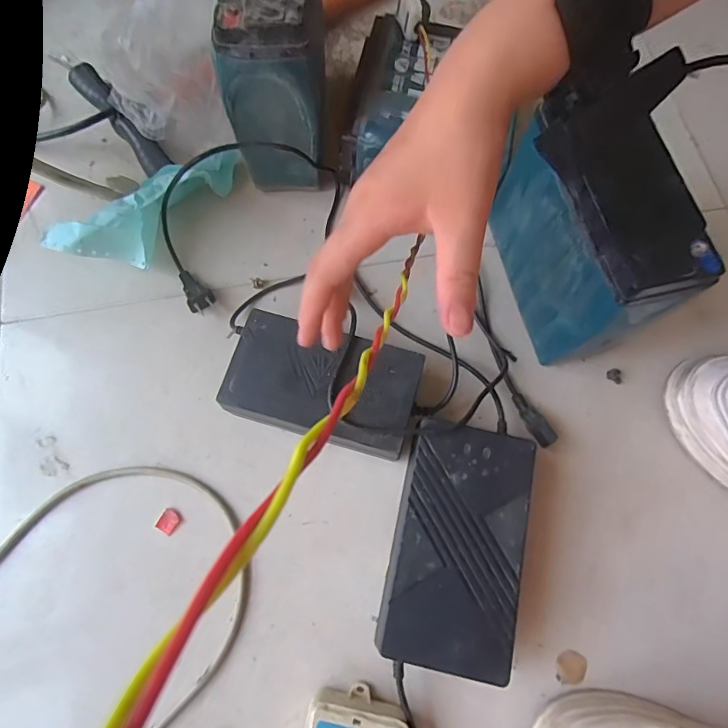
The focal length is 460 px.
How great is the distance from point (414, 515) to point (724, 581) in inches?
11.46

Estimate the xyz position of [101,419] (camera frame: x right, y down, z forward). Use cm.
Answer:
(-25.1, 5.3, 44.5)

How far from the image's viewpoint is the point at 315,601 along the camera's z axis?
0.399 meters

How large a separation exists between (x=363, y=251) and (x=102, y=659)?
1.278ft

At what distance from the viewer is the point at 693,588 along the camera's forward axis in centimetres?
41.0

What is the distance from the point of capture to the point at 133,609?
39.0cm

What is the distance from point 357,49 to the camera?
578 mm

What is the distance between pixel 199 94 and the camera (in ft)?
1.491

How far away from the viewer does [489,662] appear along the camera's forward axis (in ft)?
1.086

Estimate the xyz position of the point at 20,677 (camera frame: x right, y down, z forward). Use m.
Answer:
(-0.274, 0.251, 0.372)

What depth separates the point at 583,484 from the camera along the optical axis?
0.424 meters

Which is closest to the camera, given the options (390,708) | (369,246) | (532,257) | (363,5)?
(369,246)

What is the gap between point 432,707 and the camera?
379 mm

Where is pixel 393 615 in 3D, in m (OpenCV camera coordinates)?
(0.022, 0.185, 0.341)

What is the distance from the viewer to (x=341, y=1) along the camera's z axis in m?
0.584

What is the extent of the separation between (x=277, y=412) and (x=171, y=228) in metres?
0.254

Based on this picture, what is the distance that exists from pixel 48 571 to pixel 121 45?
1.549 ft

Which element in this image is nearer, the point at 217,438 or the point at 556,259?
the point at 556,259

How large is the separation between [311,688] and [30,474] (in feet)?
1.025

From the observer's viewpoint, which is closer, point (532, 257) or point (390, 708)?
point (390, 708)

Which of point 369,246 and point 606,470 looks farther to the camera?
point 606,470

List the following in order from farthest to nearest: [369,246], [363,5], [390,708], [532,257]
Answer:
1. [363,5]
2. [532,257]
3. [390,708]
4. [369,246]

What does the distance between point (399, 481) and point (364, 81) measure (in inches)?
16.13
